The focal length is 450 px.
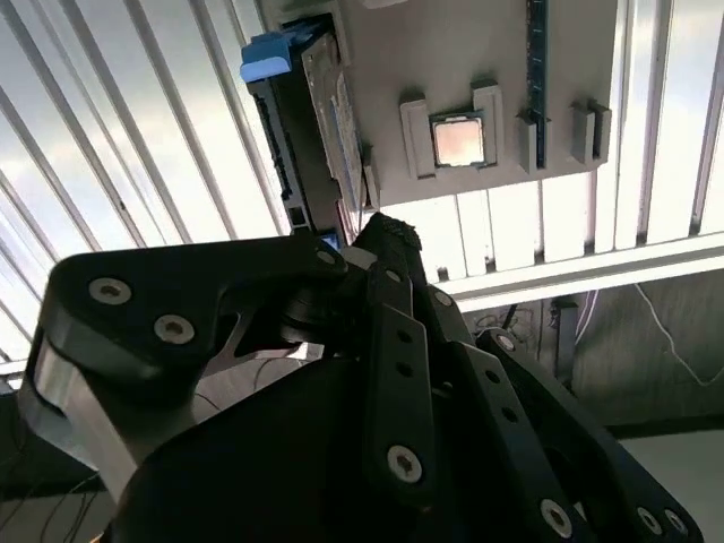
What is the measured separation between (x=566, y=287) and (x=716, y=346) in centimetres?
148.5

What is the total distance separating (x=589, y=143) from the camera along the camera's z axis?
28.9cm

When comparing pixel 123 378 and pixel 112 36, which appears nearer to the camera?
pixel 123 378

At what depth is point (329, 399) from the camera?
7.9cm

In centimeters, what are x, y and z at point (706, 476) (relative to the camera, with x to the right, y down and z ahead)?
(113.5, 68.0, 145.4)

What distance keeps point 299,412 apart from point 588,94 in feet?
0.997

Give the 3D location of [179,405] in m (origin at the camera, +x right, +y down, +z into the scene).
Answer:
(-0.029, 0.022, 0.073)

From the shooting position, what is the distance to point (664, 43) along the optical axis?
11.16 inches

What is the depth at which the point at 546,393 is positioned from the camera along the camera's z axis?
0.341ft

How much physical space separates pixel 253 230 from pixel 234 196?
32mm

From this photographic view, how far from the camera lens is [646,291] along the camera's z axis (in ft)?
4.480

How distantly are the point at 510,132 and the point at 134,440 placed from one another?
29.9 centimetres

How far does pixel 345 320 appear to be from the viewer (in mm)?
111

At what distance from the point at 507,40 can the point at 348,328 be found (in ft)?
0.814

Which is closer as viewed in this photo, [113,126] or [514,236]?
[113,126]

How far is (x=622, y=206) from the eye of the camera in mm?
344

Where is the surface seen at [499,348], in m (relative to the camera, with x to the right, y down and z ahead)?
(0.035, 0.020, 0.114)

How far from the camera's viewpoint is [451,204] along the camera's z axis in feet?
1.139

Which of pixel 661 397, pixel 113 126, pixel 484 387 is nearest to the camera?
pixel 484 387

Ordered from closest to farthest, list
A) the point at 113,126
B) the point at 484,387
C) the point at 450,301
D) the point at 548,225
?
the point at 484,387 < the point at 450,301 < the point at 113,126 < the point at 548,225

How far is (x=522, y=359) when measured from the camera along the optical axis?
0.113 m

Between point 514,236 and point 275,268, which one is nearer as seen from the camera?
point 275,268

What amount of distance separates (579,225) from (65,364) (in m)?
0.363
